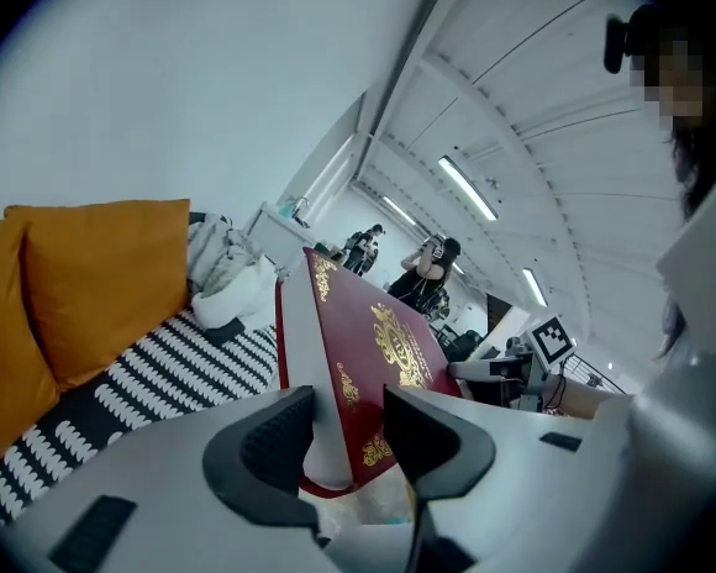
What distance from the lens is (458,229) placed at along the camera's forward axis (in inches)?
163.89

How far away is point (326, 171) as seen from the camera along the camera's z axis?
282.5 cm

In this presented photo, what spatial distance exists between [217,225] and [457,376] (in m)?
0.970

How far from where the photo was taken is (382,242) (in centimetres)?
487.6

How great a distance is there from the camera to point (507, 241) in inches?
119.27

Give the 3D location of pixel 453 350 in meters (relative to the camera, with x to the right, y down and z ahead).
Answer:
(1.684, 1.095, 2.977)

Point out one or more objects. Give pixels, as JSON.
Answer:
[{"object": "seat", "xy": [162, 372]}]

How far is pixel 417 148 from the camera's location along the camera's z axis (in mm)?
2709

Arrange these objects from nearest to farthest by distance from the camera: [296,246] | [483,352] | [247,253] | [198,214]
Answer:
[198,214] < [247,253] < [296,246] < [483,352]

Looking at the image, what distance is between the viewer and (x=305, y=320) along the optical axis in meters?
0.108

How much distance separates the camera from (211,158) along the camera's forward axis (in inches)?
20.16

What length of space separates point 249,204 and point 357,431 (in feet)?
4.501

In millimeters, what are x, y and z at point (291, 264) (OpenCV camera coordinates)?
(-532, -178, 1447)

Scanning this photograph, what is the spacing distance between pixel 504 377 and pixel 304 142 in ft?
5.443

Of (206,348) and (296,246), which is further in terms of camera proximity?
(296,246)

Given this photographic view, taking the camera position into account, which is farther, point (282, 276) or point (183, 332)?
point (282, 276)

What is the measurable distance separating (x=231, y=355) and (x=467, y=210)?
4205mm

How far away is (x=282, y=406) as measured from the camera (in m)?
0.065
